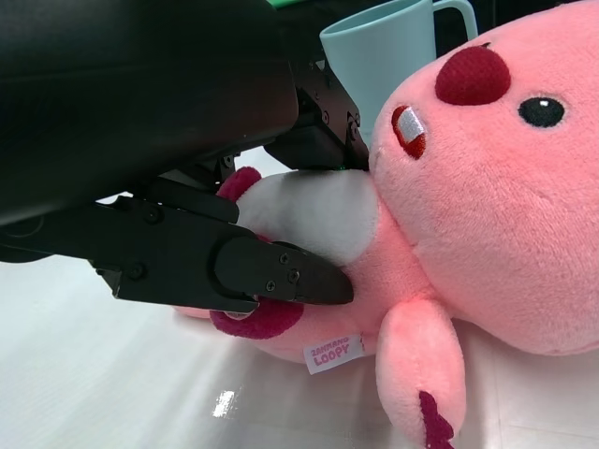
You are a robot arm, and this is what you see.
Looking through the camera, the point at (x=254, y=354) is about 177 millimeters away.
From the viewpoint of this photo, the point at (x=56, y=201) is 62 millimeters away.
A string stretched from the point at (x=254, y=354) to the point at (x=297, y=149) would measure 103 millimeters.
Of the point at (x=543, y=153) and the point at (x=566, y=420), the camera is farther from the point at (x=566, y=420).
